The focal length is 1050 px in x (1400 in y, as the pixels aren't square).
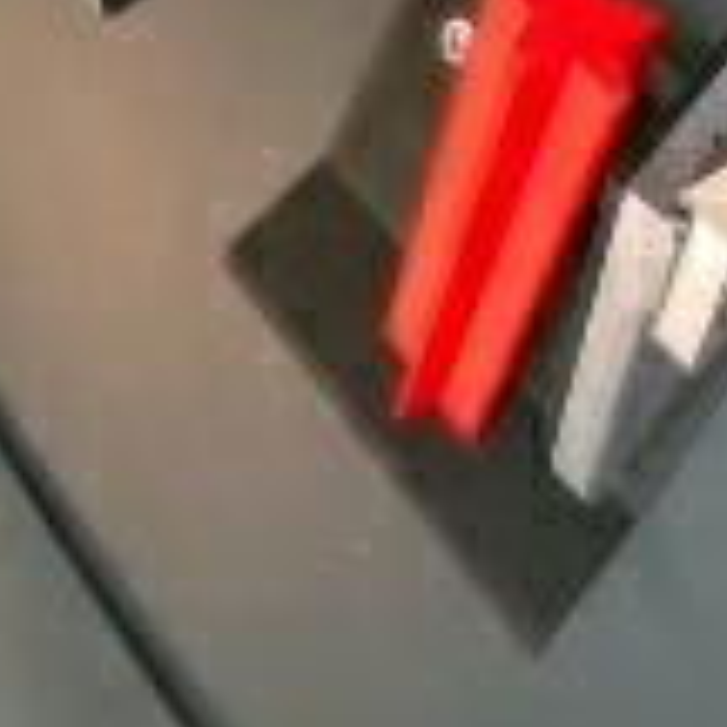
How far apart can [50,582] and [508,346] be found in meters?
0.199

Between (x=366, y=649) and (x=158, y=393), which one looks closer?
(x=366, y=649)

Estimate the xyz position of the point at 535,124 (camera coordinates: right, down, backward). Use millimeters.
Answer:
(35, -37, -218)

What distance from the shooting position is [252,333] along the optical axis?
341 millimetres

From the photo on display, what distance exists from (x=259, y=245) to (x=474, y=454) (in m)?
0.075

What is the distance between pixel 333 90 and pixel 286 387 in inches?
2.83

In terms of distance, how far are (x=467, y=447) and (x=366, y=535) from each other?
5.6 cm

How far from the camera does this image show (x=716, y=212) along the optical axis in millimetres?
98

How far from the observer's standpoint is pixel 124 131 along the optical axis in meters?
0.358

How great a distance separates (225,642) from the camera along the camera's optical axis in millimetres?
358

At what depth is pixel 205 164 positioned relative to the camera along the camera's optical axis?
1.129 ft

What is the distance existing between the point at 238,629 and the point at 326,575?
0.039 metres

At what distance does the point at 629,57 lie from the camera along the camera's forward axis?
214 millimetres

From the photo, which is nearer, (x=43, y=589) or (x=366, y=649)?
(x=366, y=649)

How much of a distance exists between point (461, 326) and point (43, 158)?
0.186 m

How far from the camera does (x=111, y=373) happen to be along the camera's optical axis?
37.0 centimetres

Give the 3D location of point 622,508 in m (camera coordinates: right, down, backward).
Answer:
(0.069, 0.029, -0.285)

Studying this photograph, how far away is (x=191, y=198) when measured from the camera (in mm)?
348

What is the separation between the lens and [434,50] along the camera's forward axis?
0.974 ft

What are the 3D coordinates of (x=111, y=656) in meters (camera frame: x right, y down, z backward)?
(-0.089, 0.077, -0.364)
